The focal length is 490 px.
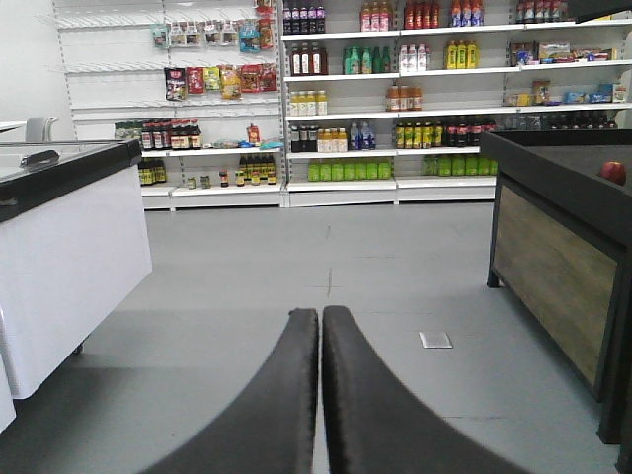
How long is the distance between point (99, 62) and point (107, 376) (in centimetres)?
319.6

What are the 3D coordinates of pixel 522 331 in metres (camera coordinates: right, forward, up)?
(0.860, 2.018, -0.451)

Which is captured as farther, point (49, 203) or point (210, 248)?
point (210, 248)

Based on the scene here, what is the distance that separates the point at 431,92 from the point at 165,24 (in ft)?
7.42

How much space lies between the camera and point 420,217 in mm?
3621

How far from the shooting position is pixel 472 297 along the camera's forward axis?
7.668 feet

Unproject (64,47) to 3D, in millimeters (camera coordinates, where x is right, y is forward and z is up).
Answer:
(-2085, 4143, 1461)

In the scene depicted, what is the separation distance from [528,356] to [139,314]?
66.48 inches

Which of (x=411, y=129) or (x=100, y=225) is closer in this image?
(x=100, y=225)

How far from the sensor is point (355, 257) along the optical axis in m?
2.90

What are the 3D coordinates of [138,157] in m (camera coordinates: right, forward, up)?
(-0.641, 1.804, 0.235)

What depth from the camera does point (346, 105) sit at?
4.17 m

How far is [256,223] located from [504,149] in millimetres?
2098

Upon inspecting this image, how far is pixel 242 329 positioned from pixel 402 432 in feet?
6.98

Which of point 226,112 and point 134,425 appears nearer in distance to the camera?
point 134,425

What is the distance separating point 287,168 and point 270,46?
3.338ft

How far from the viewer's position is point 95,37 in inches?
161.59

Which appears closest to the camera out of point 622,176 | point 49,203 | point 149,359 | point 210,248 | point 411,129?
point 49,203

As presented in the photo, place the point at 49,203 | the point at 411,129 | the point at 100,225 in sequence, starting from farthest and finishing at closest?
the point at 411,129
the point at 100,225
the point at 49,203

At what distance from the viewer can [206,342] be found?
2.04m

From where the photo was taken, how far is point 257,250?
3094mm

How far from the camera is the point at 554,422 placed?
149.7cm

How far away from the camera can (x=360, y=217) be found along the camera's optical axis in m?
3.69
